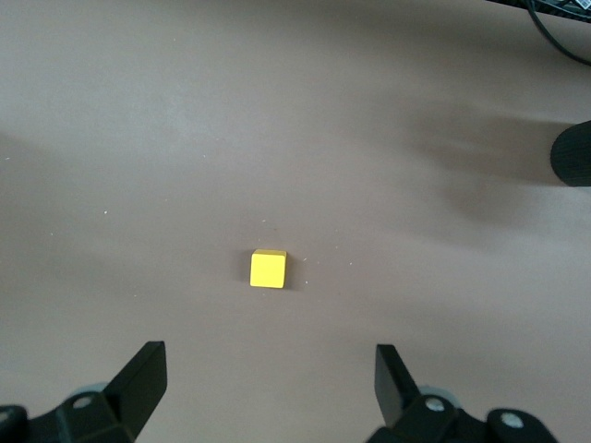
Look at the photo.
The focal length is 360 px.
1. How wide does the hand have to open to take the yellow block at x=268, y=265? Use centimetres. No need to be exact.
Probably around 5 centimetres.
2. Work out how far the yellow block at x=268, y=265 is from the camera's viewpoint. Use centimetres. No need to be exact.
Roughly 53 centimetres from the viewpoint.
